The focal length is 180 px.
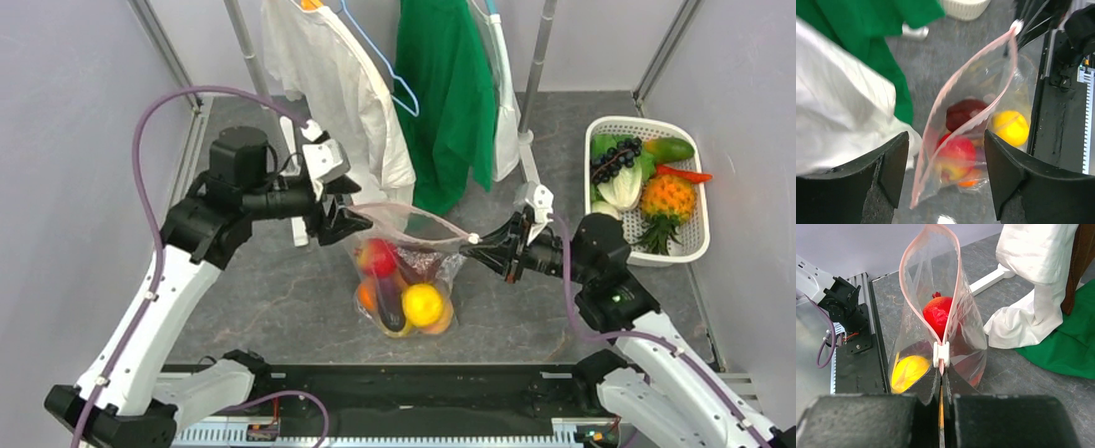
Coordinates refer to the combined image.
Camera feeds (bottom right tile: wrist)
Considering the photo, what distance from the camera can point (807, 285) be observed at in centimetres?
38.9

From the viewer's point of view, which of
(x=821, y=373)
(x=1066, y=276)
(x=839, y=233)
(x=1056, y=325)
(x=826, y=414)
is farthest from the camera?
(x=839, y=233)

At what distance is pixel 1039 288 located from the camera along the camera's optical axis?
13.08 inches

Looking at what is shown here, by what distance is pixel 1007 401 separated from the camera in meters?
0.033

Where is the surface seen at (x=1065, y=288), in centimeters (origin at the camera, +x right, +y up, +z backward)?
(21.1, 8.5, -31.6)

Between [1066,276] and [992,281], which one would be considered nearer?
[1066,276]

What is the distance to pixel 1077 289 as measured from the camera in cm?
43.0

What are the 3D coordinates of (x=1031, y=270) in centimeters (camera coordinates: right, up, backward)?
(11.0, 8.4, -22.9)

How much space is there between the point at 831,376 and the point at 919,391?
47.6cm

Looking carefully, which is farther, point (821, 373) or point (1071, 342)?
point (821, 373)

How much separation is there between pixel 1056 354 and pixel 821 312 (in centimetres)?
52.6

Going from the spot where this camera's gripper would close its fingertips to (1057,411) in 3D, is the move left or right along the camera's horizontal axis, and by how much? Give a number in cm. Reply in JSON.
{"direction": "right", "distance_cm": 2.2}

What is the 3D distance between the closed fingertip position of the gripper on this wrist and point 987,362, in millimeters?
277

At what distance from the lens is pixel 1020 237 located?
217mm

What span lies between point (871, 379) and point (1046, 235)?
1.401ft

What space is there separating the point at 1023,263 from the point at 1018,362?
0.230m

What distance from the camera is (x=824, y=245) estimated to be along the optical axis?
631 mm

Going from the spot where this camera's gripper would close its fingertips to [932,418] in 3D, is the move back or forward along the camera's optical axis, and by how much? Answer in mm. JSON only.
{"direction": "back", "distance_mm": 99}

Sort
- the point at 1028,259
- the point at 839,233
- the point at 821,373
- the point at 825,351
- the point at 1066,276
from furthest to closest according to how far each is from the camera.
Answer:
the point at 839,233 → the point at 825,351 → the point at 821,373 → the point at 1066,276 → the point at 1028,259

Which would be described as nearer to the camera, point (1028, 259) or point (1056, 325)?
point (1028, 259)

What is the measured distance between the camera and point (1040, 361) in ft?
1.208

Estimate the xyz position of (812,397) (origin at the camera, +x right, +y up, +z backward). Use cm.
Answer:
(-31.4, -14.7, -43.2)

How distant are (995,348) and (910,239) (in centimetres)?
56.4

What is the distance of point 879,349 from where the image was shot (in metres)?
0.487

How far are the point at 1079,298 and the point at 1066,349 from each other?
127 mm

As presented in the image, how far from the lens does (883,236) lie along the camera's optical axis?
2.220ft

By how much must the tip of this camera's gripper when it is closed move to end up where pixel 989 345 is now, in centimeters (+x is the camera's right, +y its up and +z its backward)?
(10.2, 0.1, -26.3)
